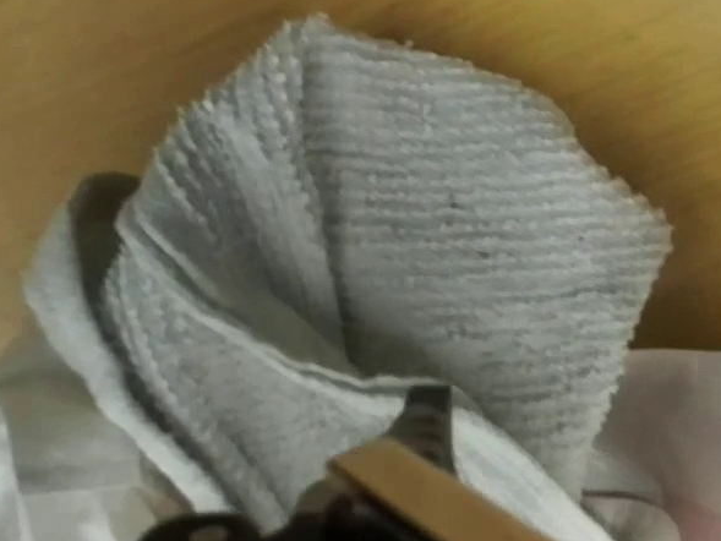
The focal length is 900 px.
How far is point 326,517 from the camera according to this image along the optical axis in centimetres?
11.6

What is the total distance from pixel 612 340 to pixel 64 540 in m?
0.14

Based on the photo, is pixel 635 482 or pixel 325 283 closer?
pixel 325 283

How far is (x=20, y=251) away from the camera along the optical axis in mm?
295

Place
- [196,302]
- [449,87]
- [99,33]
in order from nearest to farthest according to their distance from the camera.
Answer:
1. [196,302]
2. [449,87]
3. [99,33]

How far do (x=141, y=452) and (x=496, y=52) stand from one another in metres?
0.14

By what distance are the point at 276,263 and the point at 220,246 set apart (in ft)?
0.04

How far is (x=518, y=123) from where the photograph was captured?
0.756 feet

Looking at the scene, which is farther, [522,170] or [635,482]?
[635,482]

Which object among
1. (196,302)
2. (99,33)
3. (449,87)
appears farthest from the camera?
(99,33)

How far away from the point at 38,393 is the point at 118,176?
56 mm

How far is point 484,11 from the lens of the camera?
0.25m

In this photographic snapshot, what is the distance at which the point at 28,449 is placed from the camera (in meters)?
0.22

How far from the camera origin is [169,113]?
27.1 cm

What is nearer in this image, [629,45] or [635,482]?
[629,45]

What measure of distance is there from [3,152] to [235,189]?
0.313ft

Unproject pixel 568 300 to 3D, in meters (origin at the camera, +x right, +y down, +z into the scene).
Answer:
(0.054, 0.008, 0.228)

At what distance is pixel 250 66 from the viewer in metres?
0.22

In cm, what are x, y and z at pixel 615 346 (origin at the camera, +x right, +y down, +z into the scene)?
(6.7, 2.0, 22.8)

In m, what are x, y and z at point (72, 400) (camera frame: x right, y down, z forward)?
(-0.066, 0.031, 0.225)

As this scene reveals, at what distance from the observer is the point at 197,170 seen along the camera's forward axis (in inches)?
8.66

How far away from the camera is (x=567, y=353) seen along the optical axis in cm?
22.7

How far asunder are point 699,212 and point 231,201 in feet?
0.46
